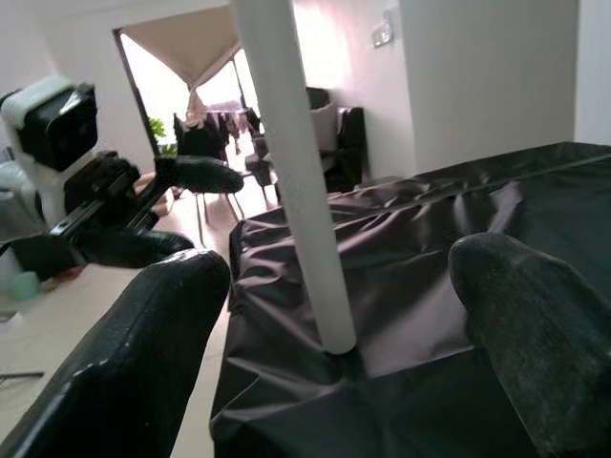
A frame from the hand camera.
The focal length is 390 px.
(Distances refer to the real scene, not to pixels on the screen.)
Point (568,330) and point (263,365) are 26.3 centimetres apart.
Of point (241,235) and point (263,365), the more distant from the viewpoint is point (241,235).
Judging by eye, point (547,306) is 6.6 centimetres from the camera.
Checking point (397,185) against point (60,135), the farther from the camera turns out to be point (397,185).
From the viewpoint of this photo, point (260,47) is 21.1 centimetres away.
